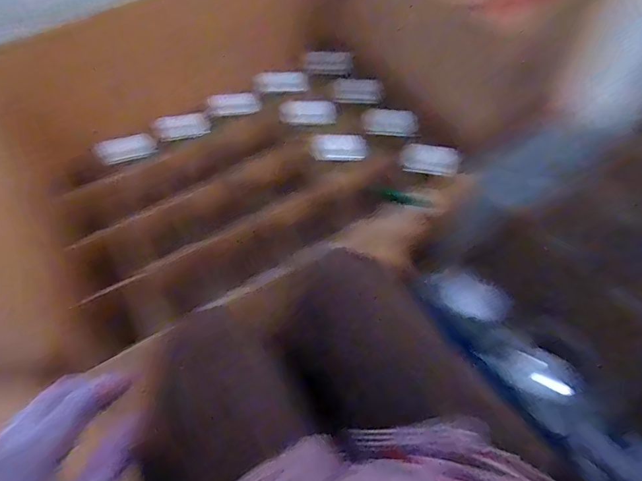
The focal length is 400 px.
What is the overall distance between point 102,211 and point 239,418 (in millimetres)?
447

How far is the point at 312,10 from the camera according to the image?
4.561 ft

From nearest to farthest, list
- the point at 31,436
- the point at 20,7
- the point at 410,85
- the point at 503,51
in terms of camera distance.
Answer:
the point at 31,436 < the point at 503,51 < the point at 410,85 < the point at 20,7

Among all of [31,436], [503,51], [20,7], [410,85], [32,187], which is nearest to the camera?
[31,436]

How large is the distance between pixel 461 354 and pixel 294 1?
4.206 ft

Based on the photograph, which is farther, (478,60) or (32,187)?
(478,60)

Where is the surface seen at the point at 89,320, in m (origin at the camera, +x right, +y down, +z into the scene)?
(-0.364, 0.125, 0.604)

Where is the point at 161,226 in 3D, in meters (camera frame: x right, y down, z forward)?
(-0.298, -0.026, 0.721)

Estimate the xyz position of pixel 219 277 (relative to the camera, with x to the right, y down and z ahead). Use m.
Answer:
(-0.172, 0.062, 0.658)

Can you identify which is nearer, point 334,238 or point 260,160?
point 334,238

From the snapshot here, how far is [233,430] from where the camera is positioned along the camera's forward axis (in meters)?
0.53

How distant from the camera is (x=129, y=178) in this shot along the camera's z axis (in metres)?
0.74

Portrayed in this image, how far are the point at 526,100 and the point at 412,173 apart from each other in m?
0.88

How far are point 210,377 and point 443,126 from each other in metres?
1.27

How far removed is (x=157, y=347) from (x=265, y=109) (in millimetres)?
492

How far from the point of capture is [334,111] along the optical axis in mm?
754

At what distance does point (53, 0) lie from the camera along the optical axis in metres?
1.96

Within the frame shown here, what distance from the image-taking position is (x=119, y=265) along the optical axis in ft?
2.21

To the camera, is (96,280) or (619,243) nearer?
(96,280)

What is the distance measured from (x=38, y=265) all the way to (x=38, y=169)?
0.539 feet

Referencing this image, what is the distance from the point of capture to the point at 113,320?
2.033ft

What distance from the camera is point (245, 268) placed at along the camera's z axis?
2.160 feet

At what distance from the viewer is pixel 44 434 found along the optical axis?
0.808 ft
